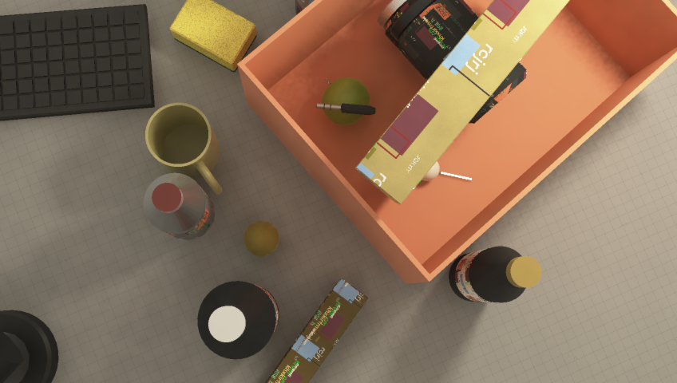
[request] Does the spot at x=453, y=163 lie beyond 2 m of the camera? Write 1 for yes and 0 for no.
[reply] 0
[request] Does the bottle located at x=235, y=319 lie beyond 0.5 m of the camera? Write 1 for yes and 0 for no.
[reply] 1
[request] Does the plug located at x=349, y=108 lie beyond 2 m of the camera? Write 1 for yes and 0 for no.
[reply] 0
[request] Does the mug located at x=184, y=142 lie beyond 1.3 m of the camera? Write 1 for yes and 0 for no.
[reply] 0
